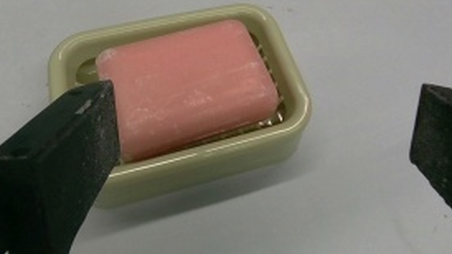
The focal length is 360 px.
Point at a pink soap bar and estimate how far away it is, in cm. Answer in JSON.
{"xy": [188, 75], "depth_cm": 16.4}
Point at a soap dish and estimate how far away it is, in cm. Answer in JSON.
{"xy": [249, 149], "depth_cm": 16.7}
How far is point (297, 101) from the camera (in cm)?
17.7
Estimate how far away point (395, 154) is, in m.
0.201
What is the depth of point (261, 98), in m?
0.165
